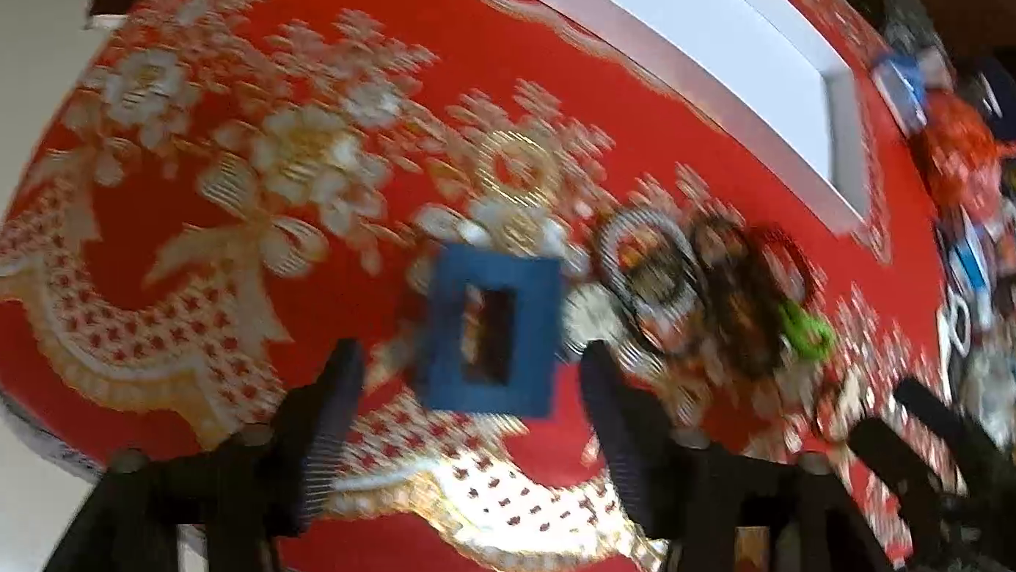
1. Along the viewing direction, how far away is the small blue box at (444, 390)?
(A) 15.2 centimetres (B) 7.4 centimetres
A
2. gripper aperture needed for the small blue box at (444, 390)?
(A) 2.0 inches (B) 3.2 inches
A
